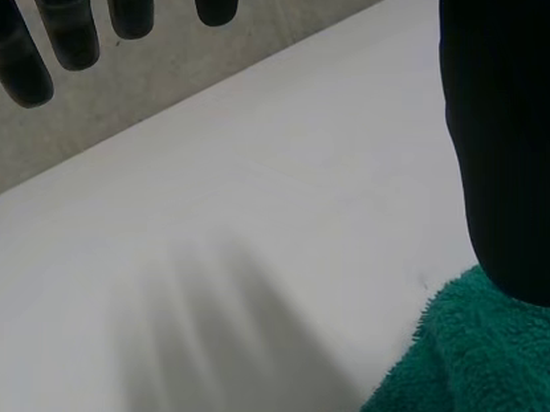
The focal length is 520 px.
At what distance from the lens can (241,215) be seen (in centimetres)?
35.3

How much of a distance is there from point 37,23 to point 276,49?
0.992 ft

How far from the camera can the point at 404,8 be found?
25.87 inches

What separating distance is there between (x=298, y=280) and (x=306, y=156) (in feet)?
0.479

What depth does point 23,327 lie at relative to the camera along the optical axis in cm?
33.5

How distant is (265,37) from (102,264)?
0.438 metres

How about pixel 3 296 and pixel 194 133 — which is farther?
pixel 194 133

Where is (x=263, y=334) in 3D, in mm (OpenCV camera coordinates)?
(-6, 61, 245)

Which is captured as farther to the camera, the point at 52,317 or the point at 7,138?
the point at 7,138

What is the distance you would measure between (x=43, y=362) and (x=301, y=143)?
0.247 metres

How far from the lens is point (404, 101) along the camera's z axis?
16.40 inches

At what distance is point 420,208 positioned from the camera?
0.285 meters

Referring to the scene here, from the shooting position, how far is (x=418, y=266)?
0.247m

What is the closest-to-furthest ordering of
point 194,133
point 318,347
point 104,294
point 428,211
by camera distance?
point 318,347 < point 428,211 < point 104,294 < point 194,133

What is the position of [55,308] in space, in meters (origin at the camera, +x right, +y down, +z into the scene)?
(-0.150, 0.070, 0.341)

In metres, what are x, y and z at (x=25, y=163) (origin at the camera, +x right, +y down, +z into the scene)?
(-0.321, -0.055, 0.648)

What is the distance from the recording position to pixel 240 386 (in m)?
0.223

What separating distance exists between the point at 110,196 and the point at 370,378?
1.137 ft

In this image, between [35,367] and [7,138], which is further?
[7,138]

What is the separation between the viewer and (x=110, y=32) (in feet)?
2.049

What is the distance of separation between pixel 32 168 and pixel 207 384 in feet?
1.720

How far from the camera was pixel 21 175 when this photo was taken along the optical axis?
2.132 feet

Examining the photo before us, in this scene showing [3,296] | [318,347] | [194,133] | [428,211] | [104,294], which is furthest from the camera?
[194,133]
